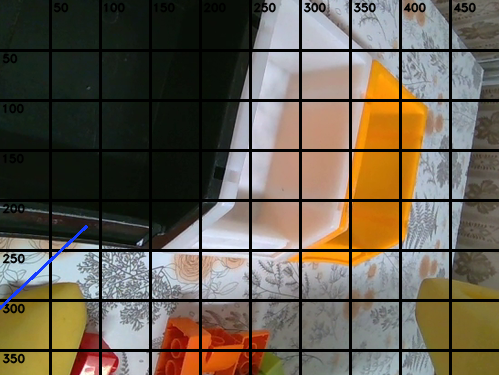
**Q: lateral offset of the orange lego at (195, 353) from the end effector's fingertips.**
3.7 cm to the left.

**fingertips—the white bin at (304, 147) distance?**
22.7 cm.

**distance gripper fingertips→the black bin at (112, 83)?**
18.1 cm.

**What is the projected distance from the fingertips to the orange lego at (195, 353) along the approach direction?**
10.0 cm.

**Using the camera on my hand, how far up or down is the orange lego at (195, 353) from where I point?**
15.9 cm down.

